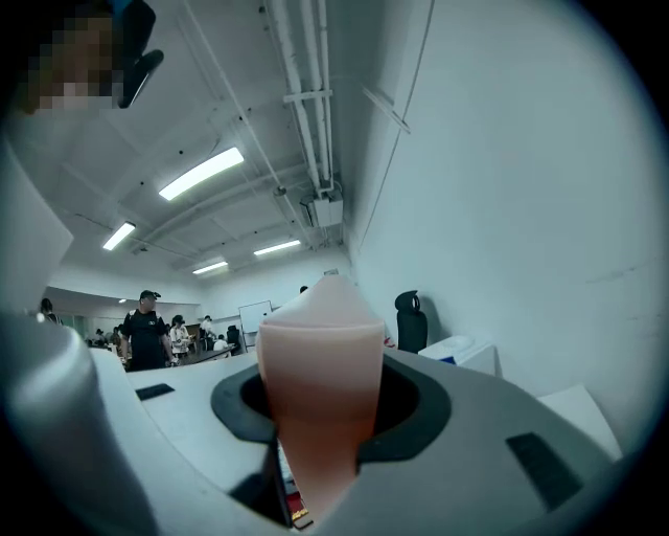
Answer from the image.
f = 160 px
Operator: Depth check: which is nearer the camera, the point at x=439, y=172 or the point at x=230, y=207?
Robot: the point at x=439, y=172
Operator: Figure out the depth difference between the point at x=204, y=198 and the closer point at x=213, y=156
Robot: approx. 1.25 m
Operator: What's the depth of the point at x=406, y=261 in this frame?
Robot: approx. 1.38 m
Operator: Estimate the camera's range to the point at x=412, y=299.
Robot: approx. 1.06 m
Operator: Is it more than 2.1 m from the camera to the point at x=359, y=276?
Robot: yes
